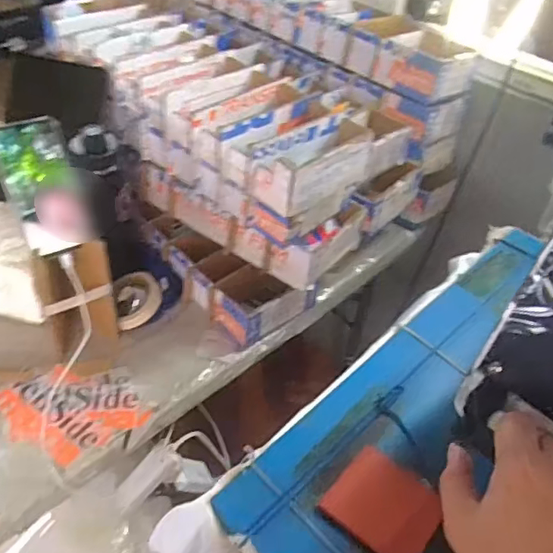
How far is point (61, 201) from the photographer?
73.1cm

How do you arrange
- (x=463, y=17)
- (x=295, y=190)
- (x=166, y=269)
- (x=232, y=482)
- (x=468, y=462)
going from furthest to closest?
(x=463, y=17) > (x=166, y=269) > (x=295, y=190) > (x=232, y=482) > (x=468, y=462)

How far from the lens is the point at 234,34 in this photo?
1172mm

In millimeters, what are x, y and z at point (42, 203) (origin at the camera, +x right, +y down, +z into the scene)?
(-300, -94, 718)

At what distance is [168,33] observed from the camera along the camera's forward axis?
96.4cm

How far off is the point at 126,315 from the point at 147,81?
35.6 centimetres

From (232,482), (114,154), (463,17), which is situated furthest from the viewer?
(463,17)

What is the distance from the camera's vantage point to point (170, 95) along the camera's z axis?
0.789m

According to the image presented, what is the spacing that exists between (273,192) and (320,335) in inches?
42.21

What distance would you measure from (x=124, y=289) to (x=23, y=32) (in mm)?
1075

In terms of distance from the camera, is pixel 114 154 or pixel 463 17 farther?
pixel 463 17

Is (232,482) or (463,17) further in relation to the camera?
(463,17)

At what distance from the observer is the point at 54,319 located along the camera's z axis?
830mm

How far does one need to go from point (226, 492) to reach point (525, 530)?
0.285 metres

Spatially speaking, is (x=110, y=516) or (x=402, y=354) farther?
(x=110, y=516)

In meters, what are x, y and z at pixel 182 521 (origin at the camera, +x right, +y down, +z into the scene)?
(-0.098, 0.257, 0.588)

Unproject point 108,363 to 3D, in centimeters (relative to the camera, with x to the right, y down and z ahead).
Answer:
(-25.2, 13.1, 84.0)

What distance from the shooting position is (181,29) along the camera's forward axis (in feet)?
3.130

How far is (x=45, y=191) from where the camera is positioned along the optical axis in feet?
2.353

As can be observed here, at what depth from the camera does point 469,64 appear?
1029 millimetres

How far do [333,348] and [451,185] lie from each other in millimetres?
745

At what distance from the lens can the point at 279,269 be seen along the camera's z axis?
865mm

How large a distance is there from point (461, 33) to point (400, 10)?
0.658 ft
